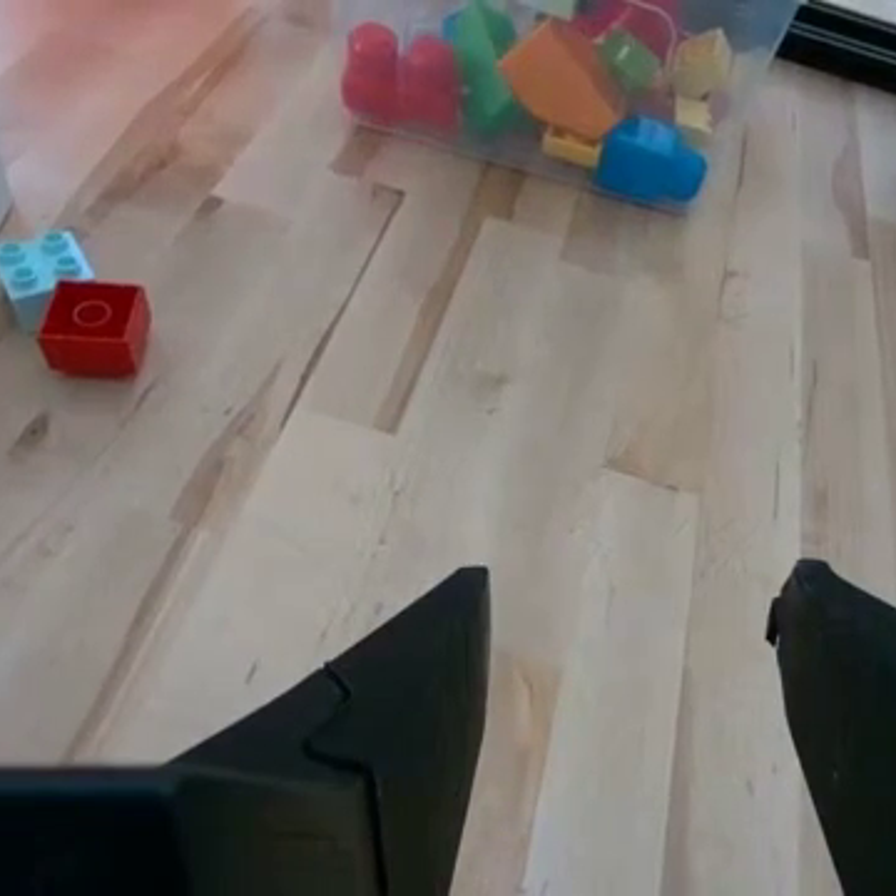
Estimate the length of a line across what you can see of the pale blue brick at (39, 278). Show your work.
Real size ≈ 3.2 cm
Edge pixels: (6, 293), (85, 258)
Size in the image = √((85 - 6)² + (293 - 258)²) = 86 px
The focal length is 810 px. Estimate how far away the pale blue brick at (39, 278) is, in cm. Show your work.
Depth = focal length × real size / size in the image = 810 × 3.2 / 86 = 30.1 cm
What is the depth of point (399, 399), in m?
0.347
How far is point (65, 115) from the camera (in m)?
0.409
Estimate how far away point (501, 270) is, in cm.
40.8
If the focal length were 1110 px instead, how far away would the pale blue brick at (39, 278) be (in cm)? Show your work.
Depth = focal length × real size / size in the image = 1110 × 3.2 / 86 = 41.3 cm
